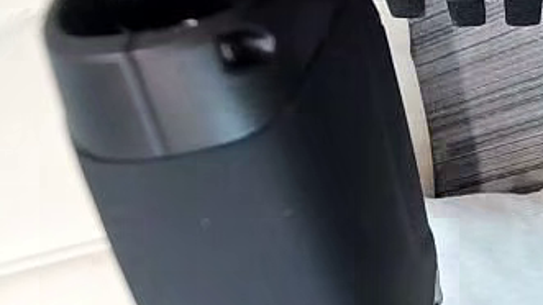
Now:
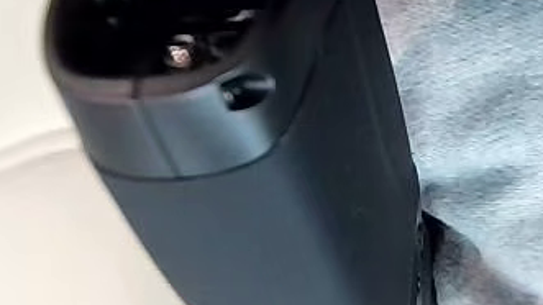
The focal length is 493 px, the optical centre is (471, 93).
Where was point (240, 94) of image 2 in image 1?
on the gripper
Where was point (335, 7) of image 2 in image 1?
on the gripper
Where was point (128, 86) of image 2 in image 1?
on the gripper
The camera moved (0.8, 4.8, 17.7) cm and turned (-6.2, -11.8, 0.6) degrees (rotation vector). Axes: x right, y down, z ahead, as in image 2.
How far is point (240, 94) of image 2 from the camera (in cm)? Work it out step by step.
In image 1: it moves with the camera, so can't triangulate
Depth ~ 4.6 cm
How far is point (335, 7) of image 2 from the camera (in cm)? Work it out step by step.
In image 1: it moves with the camera, so can't triangulate
Depth ~ 5.7 cm
